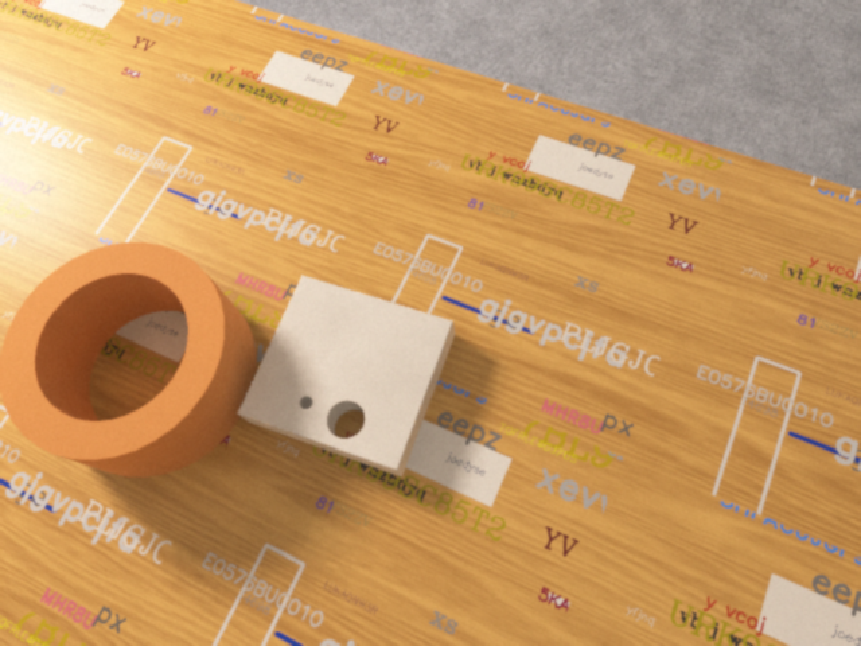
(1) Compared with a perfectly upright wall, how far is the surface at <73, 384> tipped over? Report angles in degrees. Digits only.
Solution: 0
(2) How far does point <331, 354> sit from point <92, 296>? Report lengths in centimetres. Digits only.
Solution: 13
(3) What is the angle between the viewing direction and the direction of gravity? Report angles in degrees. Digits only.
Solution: 23
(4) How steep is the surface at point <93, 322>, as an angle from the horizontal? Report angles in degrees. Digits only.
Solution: 90
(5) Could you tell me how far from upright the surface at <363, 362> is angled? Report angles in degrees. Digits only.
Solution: 90
